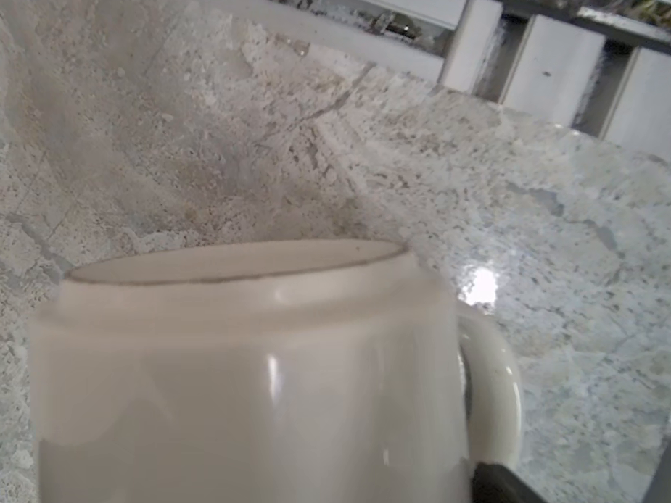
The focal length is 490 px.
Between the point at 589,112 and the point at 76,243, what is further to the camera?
the point at 589,112

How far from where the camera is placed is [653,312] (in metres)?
0.157

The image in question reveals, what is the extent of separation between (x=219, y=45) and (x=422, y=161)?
6.9 cm

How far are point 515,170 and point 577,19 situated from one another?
0.052 m

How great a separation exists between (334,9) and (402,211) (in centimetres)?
6.8

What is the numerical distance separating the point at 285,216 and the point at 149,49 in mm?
65

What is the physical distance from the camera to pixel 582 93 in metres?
0.167

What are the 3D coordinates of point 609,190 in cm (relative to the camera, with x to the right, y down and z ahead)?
(7.2, -1.7, 15.3)

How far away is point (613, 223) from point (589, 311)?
2.3 cm

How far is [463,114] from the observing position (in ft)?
0.488

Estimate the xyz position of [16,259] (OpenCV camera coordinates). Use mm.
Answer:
(-106, 3, 145)

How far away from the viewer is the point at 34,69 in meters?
0.138

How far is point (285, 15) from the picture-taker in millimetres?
152

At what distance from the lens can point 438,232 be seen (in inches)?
6.01

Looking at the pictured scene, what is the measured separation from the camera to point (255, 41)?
0.143 m

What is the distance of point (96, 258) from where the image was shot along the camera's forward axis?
0.483 feet

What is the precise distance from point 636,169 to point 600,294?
33 mm

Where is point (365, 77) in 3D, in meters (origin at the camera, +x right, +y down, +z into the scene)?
(0.008, -0.048, 0.146)

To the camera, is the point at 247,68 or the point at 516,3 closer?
the point at 247,68

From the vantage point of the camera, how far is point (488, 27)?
0.539ft
